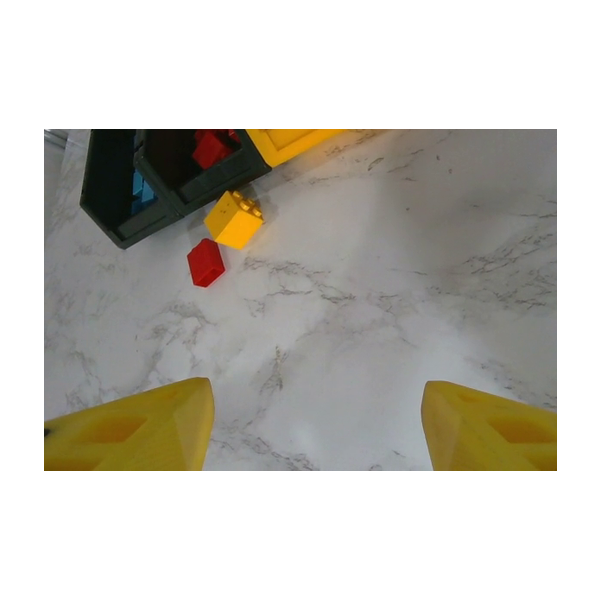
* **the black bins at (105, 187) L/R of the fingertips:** Left
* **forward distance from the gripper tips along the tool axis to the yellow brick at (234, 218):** 22.0 centimetres
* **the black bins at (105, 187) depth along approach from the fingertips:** 33.7 centimetres
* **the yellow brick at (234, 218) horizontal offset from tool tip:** Left 7.5 centimetres
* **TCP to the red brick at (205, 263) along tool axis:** 23.2 centimetres
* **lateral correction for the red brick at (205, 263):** Left
